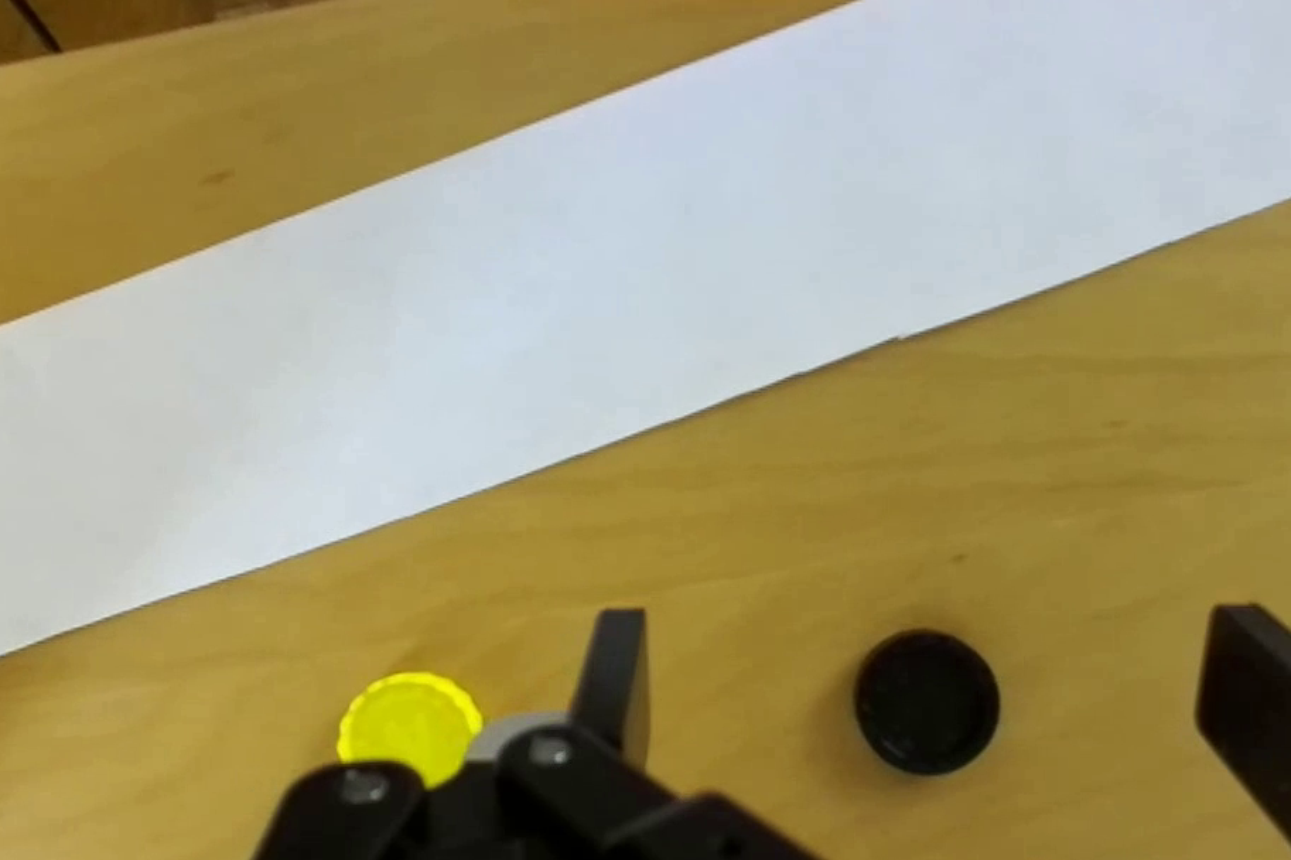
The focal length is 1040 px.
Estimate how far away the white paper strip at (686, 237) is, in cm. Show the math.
Physical size ≈ 7.4 cm
Edges: (633, 87), (742, 394)
Size in the image = √((742 - 633)² + (394 - 87)²) = 326 px
Distance from the camera = focal length · physical size / size in the image = 1040 · 7.4 / 326 = 23.6 cm
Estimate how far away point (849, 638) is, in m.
0.233
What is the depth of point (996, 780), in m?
0.232
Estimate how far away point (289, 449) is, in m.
0.239
